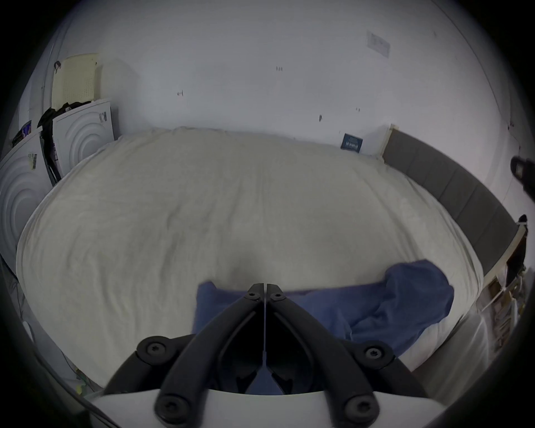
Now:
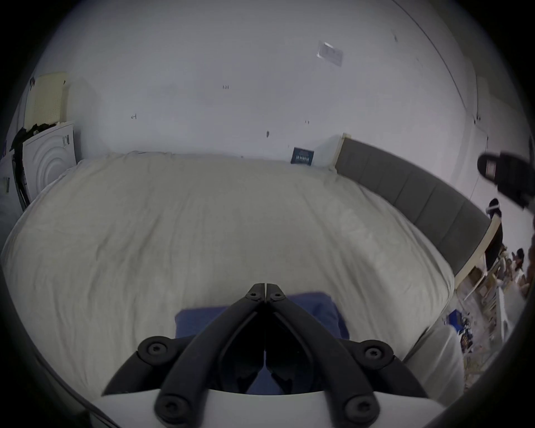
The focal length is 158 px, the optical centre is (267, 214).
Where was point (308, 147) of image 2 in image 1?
[357, 134]
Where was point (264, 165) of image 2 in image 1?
[319, 148]
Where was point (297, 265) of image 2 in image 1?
[378, 242]
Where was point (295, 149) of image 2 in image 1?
[345, 135]
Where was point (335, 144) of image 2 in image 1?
[383, 134]
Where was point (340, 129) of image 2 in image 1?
[388, 119]
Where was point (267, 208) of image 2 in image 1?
[340, 188]
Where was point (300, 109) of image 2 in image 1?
[352, 96]
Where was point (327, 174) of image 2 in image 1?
[377, 163]
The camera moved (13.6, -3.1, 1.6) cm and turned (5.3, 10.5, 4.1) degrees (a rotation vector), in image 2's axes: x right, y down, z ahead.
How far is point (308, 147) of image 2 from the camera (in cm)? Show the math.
Same point in image 1: (357, 134)
Lens distortion: too large to triangulate
Depth: about 112.8 cm
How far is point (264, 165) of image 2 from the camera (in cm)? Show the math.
Same point in image 1: (319, 148)
Lens distortion: too large to triangulate
Depth: about 88.6 cm
